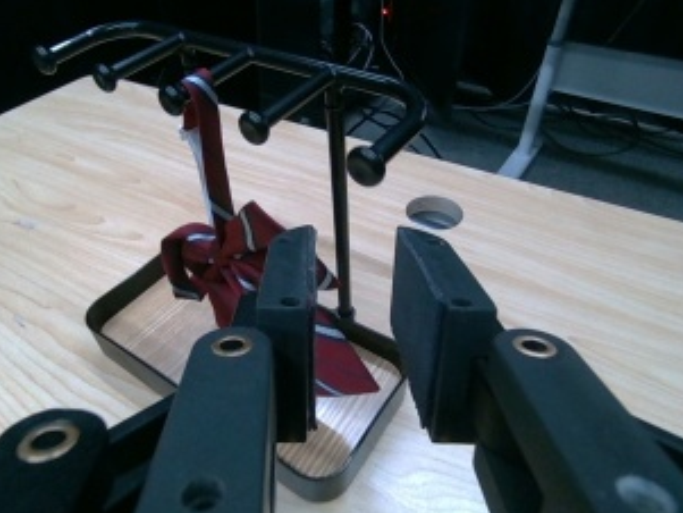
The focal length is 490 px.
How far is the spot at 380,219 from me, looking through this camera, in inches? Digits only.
17.0

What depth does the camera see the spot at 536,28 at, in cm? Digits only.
170.0

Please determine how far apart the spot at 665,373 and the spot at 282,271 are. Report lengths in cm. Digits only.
32.1

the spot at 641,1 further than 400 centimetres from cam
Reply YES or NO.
NO

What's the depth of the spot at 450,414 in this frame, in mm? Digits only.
84

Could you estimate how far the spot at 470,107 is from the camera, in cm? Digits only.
193.9

